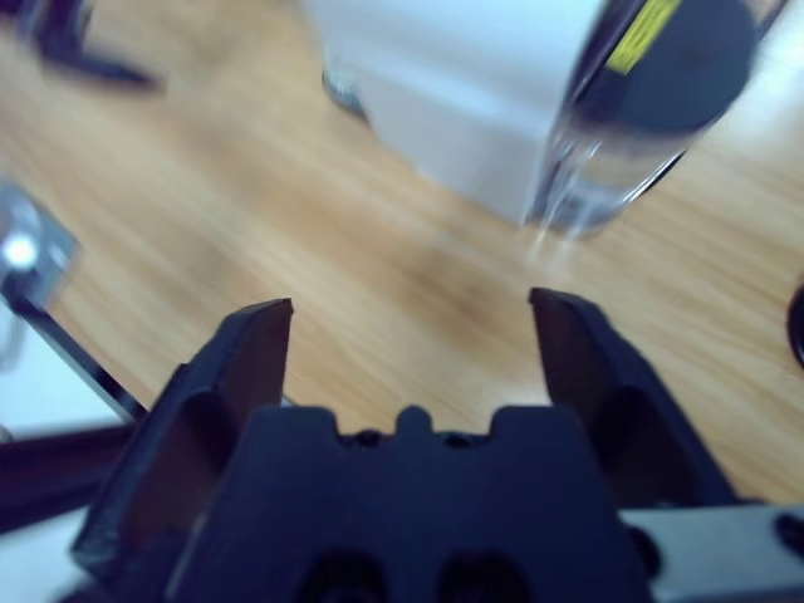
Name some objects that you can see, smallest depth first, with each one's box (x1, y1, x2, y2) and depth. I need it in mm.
1. black round object: [575, 0, 759, 134]; 182 mm
2. silver metal part: [0, 181, 78, 309]; 458 mm

